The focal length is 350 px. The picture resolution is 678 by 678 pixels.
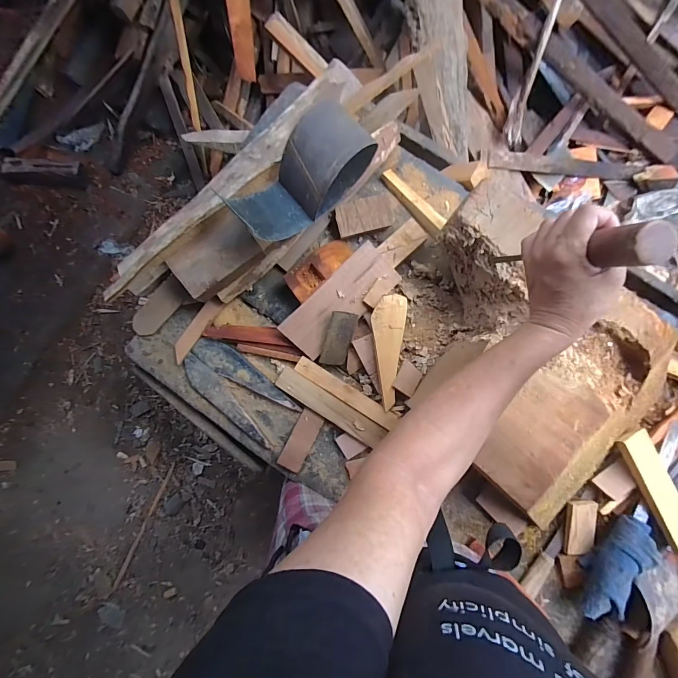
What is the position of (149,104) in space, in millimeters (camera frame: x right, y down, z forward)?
(-604, -749, 1113)

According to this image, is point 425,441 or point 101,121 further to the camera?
point 101,121

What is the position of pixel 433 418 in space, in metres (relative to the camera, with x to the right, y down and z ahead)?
(0.084, 0.071, 0.311)

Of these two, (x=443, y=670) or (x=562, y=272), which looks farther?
(x=562, y=272)

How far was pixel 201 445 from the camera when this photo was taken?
1.23 metres

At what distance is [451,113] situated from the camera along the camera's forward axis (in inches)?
38.09

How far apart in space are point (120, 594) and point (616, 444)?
62.11 inches

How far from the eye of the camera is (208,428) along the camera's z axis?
26.17 inches

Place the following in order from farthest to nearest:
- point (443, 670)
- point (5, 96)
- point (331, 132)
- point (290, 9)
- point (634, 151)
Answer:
point (634, 151) → point (290, 9) → point (5, 96) → point (331, 132) → point (443, 670)

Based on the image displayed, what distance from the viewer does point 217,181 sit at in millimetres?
654

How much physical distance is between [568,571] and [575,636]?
10.8 centimetres

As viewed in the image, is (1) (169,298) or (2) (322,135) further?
(1) (169,298)

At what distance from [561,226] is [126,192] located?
1303 mm

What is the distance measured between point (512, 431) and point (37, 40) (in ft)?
4.61

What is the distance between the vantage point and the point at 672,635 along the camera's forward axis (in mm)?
555

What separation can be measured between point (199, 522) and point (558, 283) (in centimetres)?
132.6

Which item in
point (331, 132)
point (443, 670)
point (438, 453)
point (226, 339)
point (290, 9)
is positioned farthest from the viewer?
point (290, 9)

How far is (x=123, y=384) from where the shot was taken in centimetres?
118.0

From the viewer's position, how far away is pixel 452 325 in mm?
612

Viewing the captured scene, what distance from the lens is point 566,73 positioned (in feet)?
3.45

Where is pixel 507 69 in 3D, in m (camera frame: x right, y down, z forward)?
(0.543, -0.868, 1.124)

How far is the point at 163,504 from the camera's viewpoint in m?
1.23

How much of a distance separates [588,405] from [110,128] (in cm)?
151.0
